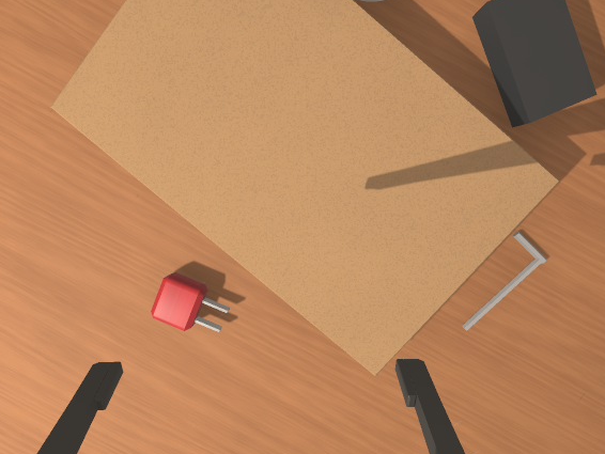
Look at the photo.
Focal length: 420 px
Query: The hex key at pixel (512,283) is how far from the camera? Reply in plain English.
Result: The depth is 0.24 m.
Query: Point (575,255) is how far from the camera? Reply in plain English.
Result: The depth is 0.24 m.
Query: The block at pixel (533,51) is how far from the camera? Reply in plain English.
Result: The depth is 0.21 m.
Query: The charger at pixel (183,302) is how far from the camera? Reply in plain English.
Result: The depth is 0.24 m.
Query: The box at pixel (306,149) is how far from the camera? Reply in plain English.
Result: The depth is 0.21 m.
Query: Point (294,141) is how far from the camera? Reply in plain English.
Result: The depth is 0.21 m.
